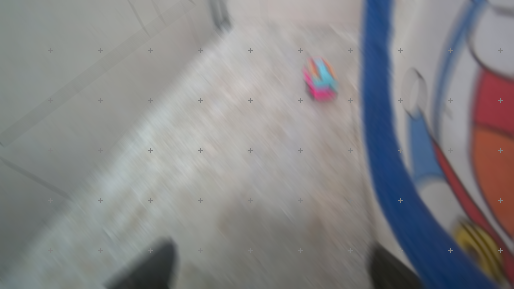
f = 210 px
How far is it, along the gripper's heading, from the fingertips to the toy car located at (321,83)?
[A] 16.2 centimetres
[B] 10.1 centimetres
A
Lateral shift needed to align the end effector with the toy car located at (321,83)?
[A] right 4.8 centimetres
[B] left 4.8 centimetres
A
